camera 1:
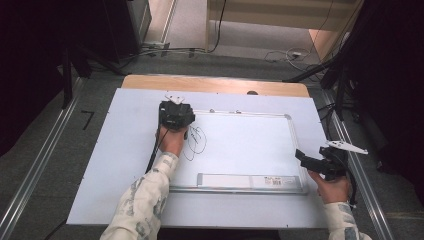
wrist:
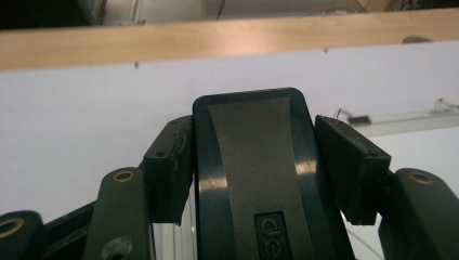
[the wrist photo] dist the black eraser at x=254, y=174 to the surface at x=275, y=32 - 27.8 cm
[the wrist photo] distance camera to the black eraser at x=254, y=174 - 7.8 cm
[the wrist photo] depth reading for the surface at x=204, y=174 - 7.8 cm
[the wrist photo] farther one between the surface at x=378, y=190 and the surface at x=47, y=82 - The surface at x=47, y=82
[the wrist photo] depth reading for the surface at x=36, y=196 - 15.7 cm
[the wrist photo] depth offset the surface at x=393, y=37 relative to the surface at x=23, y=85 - 9.7 cm
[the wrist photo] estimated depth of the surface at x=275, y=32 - 30.9 cm
